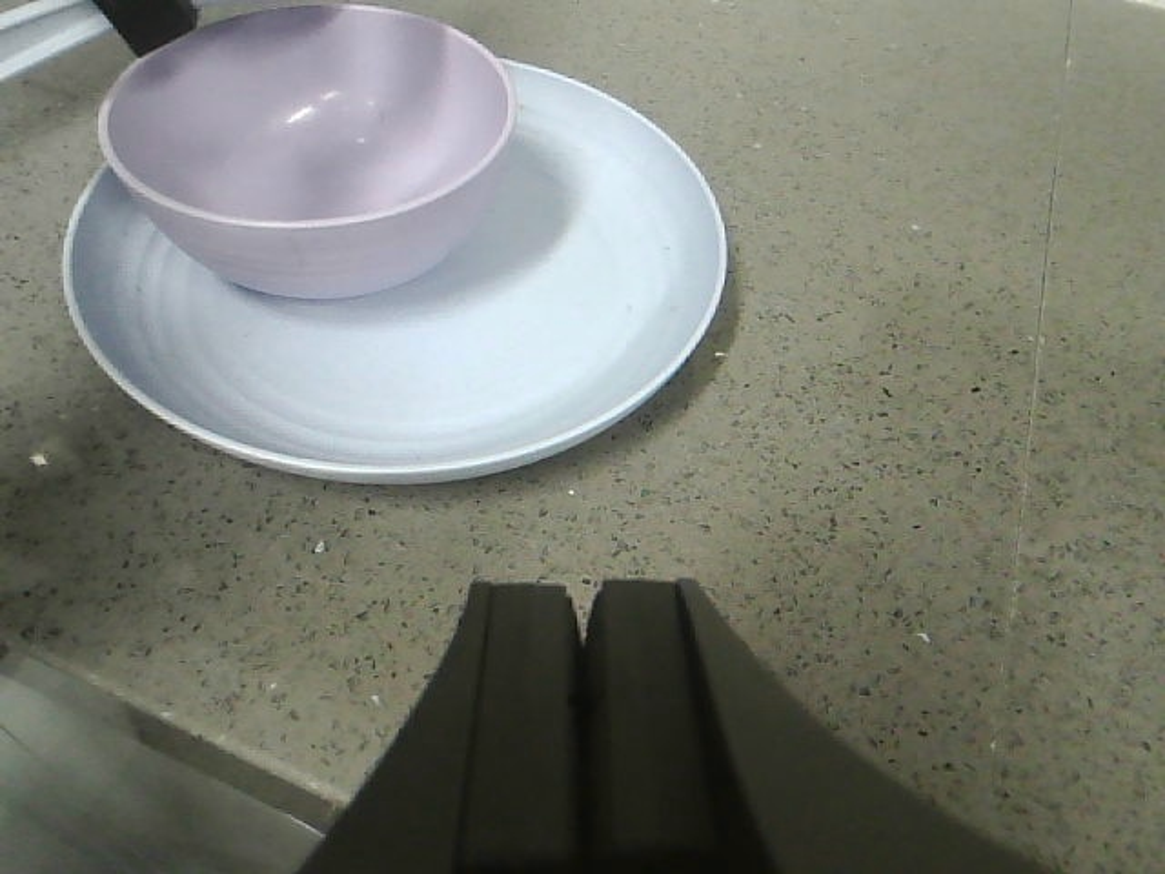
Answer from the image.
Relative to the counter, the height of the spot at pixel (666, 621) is 0.14 meters.
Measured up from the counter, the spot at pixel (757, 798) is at 0.16 meters.
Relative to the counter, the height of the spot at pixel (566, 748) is 0.15 meters.
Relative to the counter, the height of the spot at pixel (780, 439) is 0.00 meters.
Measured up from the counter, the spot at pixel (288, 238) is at 0.05 meters.
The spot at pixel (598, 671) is 0.14 meters above the counter.
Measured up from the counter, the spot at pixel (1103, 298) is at 0.00 meters.
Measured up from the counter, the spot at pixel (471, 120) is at 0.04 meters.
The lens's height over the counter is 0.23 meters.
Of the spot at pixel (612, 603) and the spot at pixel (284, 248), the spot at pixel (612, 603) is higher.
